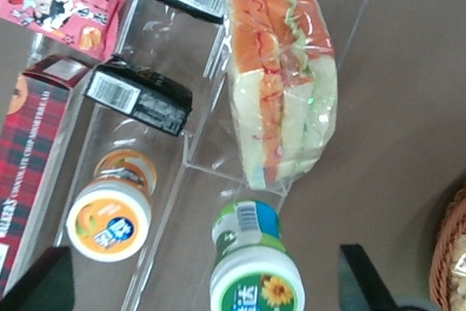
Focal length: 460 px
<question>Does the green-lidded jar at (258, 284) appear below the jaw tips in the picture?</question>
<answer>Yes.</answer>
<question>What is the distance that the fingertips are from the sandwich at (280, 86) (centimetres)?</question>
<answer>From the fingertips, the distance to the sandwich at (280, 86) comes to 8.2 centimetres.</answer>
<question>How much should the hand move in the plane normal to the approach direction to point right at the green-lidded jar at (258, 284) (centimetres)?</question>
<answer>Aligning the claw with the green-lidded jar at (258, 284) in the tool frame takes 2.1 centimetres to the right and 6.7 centimetres down.</answer>
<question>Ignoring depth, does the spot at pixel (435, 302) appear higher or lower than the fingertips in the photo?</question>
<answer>The spot at pixel (435, 302) is lower in the photo.</answer>
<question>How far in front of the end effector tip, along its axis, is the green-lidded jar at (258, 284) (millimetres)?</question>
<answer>For the fingertips to be even with the green-lidded jar at (258, 284), the arm must advance 93 millimetres.</answer>
